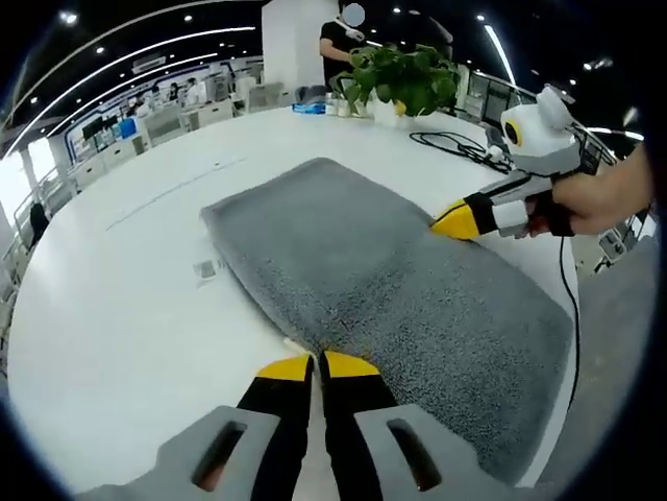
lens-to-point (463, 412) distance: 80 millimetres.
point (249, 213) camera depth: 192 millimetres.
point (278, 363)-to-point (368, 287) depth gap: 47 millimetres.
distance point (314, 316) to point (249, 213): 117 millimetres.
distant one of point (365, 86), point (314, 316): Point (365, 86).
